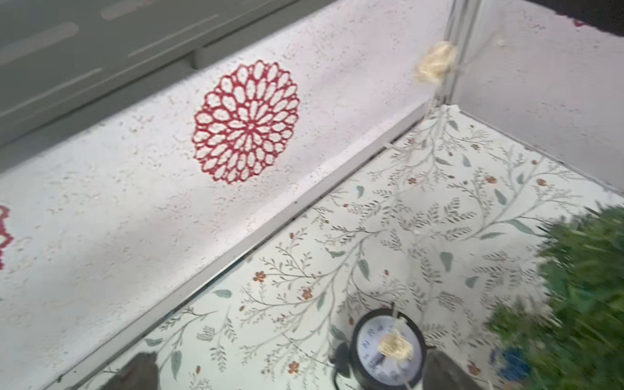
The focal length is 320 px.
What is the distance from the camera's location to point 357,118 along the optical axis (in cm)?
53.8

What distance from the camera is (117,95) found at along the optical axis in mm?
190

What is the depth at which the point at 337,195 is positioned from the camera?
0.553 meters

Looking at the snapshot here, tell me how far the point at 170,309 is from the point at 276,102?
1.026ft

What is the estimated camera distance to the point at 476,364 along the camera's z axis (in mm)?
389

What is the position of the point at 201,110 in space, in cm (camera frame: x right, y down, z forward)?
(-12.3, -8.9, 35.1)

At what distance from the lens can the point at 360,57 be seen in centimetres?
45.9

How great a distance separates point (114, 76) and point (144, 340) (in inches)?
14.69

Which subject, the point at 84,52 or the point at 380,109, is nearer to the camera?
the point at 84,52

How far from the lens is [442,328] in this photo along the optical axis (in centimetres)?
41.4

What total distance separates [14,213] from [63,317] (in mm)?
166

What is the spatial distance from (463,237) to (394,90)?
253mm

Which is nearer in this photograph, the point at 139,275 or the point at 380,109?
the point at 139,275

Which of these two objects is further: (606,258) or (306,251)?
(306,251)

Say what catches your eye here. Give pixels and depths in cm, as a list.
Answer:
- clock (368, 338): 38.8 cm

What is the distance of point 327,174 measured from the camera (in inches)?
22.40

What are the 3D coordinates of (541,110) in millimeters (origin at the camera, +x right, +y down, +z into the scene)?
(433, -150, 625)

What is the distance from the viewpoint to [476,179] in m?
0.544
